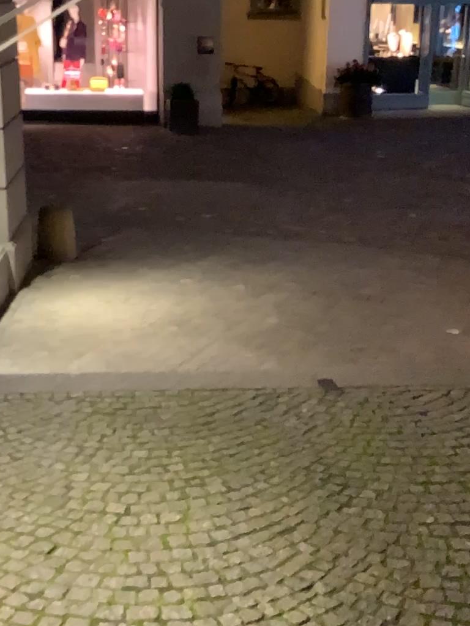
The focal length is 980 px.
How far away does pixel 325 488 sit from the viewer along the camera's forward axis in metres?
3.07

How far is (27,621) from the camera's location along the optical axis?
89.0 inches

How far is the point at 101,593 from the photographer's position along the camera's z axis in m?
2.40

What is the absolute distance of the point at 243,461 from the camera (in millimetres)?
3266

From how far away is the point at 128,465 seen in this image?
126 inches

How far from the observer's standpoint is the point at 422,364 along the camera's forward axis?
169 inches

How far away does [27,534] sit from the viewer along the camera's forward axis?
269 centimetres

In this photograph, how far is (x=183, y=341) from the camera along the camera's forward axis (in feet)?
14.7

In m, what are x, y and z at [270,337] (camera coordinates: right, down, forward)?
(0.17, 0.11, 4.59)

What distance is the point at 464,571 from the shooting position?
257 cm
